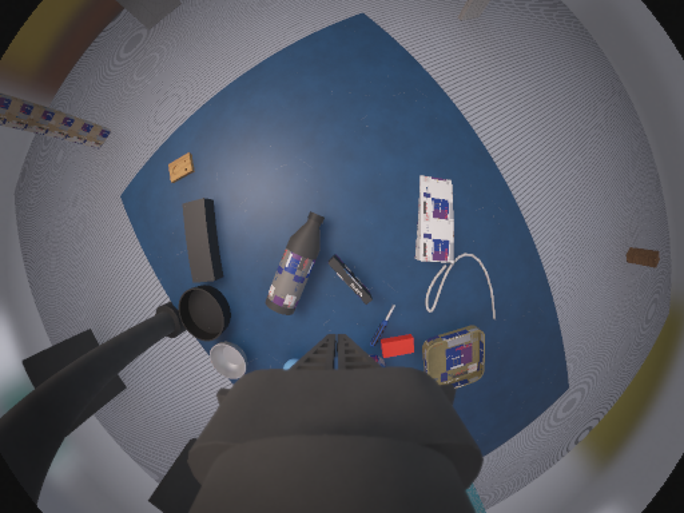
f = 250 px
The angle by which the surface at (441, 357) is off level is 0°.
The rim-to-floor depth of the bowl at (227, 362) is 35 mm.
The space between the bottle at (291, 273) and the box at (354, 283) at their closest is 23 mm.
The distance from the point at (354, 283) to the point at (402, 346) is 188 mm.
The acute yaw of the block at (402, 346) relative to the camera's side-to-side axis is 9°.
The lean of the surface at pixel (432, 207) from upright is 78°.
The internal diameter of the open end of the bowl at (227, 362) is 89 mm.
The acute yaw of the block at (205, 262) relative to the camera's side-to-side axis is 83°.
